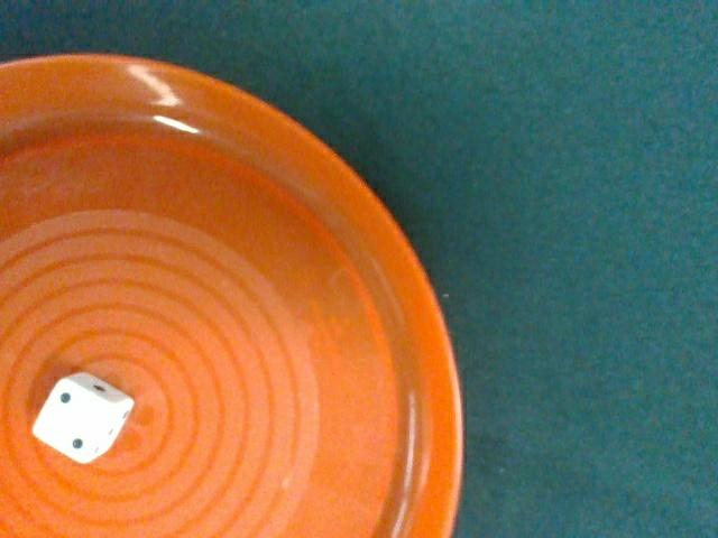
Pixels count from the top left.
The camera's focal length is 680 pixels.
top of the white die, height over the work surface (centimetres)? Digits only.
1.8
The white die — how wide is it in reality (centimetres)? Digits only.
2.1
